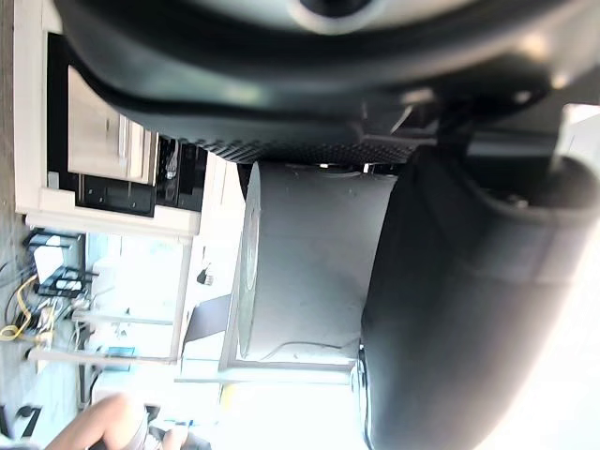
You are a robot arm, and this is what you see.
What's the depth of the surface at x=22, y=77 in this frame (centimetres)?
~104 centimetres

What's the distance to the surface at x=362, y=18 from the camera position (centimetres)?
~4 centimetres

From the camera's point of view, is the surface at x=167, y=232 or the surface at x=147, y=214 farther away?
the surface at x=167, y=232

